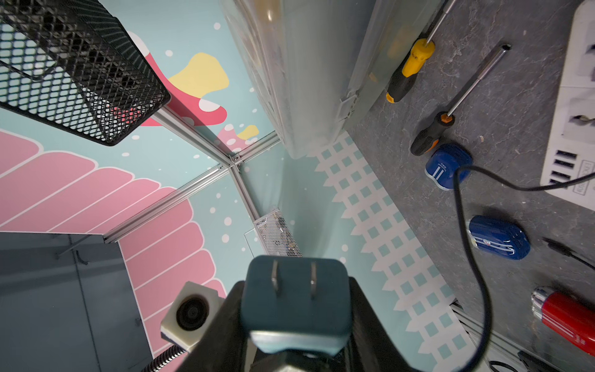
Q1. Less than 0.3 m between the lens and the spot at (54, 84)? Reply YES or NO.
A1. YES

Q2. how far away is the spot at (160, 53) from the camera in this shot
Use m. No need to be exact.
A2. 0.36 m

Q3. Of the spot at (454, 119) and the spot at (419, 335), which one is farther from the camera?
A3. the spot at (419, 335)

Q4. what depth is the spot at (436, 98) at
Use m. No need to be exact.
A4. 0.31 m

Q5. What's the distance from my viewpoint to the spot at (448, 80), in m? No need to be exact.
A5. 0.28 m

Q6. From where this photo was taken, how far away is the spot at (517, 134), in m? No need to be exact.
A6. 0.23 m

